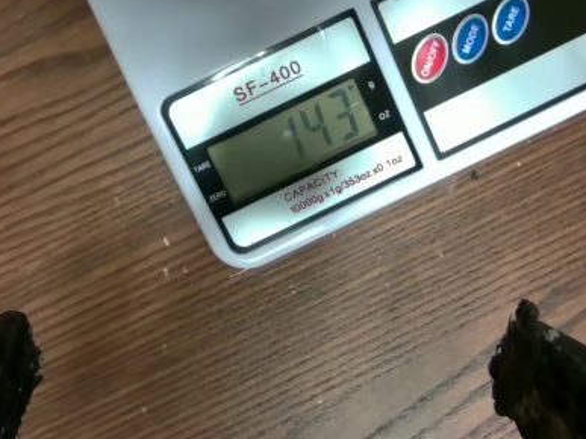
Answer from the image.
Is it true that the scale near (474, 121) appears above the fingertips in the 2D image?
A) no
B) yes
B
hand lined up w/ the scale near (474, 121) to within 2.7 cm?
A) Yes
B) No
B
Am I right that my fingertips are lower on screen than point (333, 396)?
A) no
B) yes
A
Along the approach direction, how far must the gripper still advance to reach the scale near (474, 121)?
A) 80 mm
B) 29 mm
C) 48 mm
A
